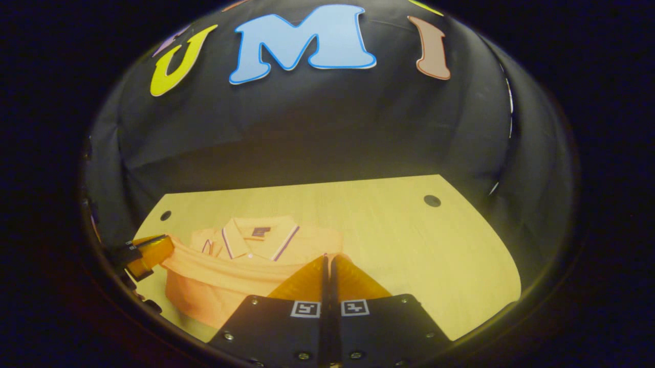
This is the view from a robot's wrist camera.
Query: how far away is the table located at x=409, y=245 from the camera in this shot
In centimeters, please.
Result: Approximately 28.9 cm.
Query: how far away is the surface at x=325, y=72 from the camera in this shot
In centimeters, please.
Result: Approximately 28.0 cm.
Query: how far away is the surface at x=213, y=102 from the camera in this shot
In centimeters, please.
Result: Approximately 28.7 cm.
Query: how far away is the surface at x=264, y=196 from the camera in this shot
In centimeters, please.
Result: Approximately 43.9 cm.
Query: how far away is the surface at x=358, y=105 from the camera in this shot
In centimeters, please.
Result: Approximately 34.2 cm.
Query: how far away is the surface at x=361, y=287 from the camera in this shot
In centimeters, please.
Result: Approximately 8.6 cm.
